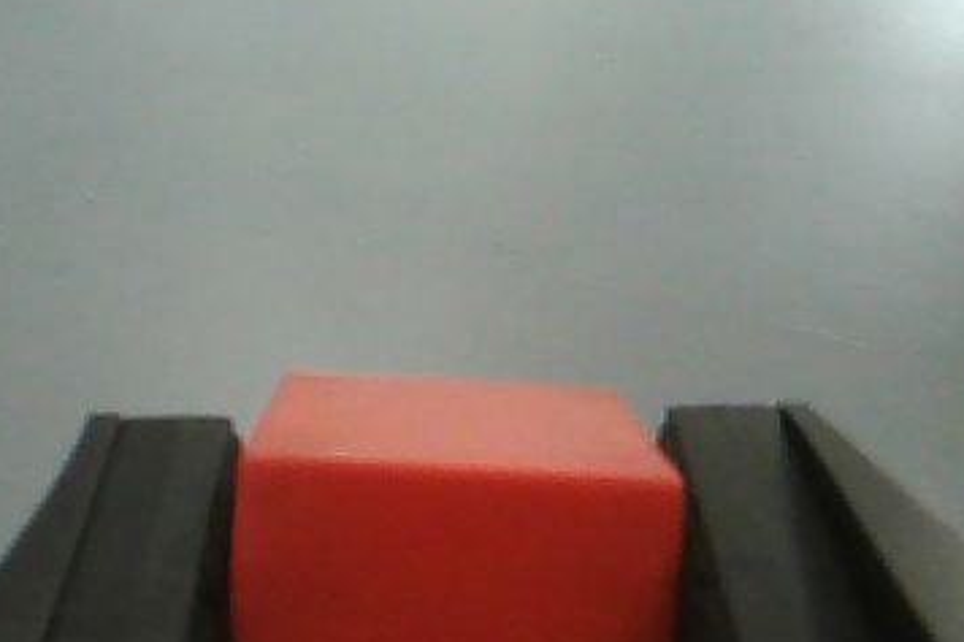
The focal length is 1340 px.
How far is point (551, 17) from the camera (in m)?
1.97
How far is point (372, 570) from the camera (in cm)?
9.9
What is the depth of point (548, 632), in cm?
10.1
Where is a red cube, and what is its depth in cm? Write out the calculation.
Pixel: (458, 545)
Edge pixels: (232, 602), (674, 611)
Size in pixels = sqrt((674 - 232)**2 + (611 - 602)**2) = 442 px
Actual size ~ 3.3 cm
Distance from the camera = focal length * actual size / size in pixels = 1340 * 3.3 / 442 = 10.0 cm
